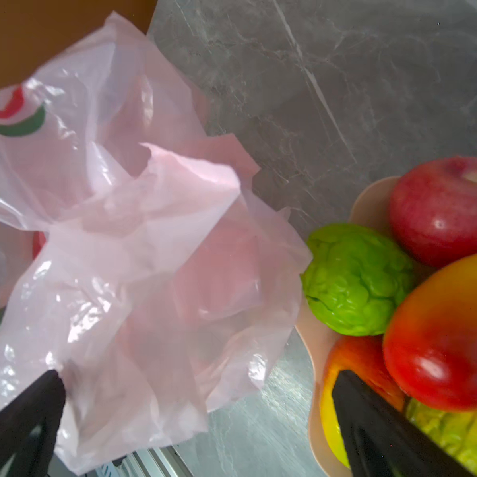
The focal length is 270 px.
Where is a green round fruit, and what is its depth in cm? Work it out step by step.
Pixel: (357, 279)
Edge pixels: (322, 321), (380, 234)
Apparent size = sqrt((380 - 322)**2 + (321 - 234)**2) = 105 px
True size ~ 6.2 cm
Depth = focal length * true size / apparent size = 270 * 6.2 / 105 = 15.9 cm
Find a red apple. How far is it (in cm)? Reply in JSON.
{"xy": [466, 204], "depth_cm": 13.4}
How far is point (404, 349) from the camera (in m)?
0.126
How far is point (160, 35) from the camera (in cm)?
53.9
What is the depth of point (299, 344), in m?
0.269
